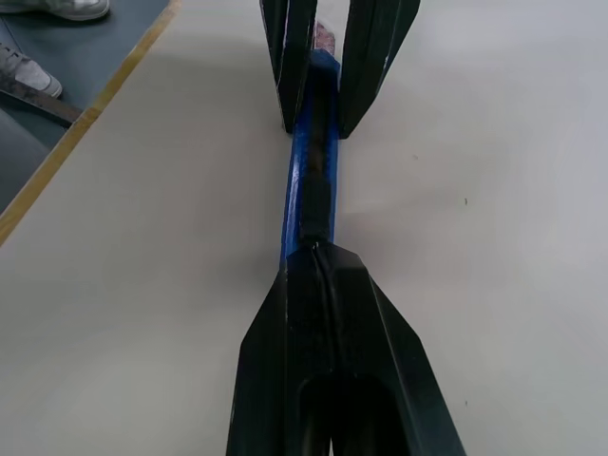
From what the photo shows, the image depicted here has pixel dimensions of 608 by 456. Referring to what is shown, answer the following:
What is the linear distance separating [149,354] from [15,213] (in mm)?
59

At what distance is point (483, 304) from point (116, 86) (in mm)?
141

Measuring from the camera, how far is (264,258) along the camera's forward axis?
109mm

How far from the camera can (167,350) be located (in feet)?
0.32

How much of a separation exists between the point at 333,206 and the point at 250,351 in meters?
0.05

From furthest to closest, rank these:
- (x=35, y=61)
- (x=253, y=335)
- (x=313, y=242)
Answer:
(x=35, y=61) > (x=313, y=242) > (x=253, y=335)

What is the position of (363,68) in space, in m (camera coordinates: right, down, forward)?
(0.018, -0.044, 0.104)

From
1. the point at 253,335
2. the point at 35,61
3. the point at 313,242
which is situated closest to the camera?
the point at 253,335

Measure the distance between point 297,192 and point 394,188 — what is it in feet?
0.12

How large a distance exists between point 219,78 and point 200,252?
0.214ft

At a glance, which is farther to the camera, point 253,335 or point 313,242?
point 313,242

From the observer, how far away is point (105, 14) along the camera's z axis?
0.94 m

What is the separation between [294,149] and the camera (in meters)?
0.11

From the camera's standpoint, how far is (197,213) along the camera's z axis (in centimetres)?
11.2

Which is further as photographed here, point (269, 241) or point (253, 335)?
point (269, 241)

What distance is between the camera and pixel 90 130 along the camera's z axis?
4.87 inches

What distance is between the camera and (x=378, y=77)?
10.6 cm

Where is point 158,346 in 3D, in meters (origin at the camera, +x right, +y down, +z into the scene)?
(-0.036, 0.031, 0.096)

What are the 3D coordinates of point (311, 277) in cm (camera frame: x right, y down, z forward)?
(0.2, 1.0, 7.2)

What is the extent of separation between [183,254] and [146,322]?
0.068 ft

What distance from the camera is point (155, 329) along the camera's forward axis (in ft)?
0.32

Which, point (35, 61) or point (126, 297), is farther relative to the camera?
point (35, 61)

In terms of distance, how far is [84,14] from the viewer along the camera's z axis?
0.92m
